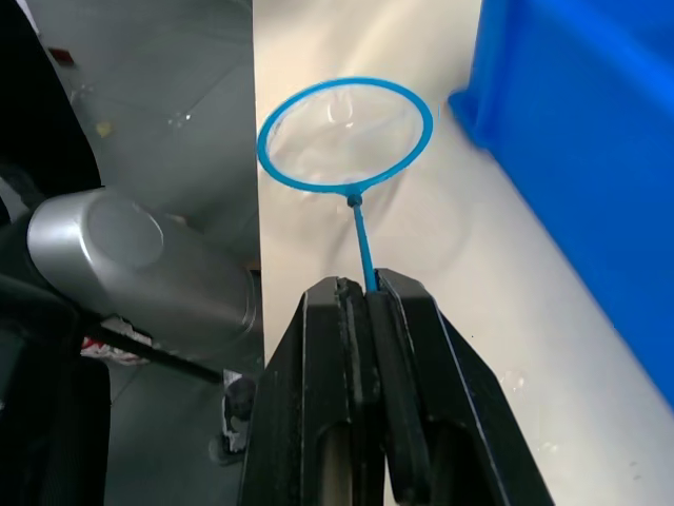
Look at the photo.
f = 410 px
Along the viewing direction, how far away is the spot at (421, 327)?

It's 6.8 cm away.

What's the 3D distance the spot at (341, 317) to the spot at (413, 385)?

It's about 1.7 cm.

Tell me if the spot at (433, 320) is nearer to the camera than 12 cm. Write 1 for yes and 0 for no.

1

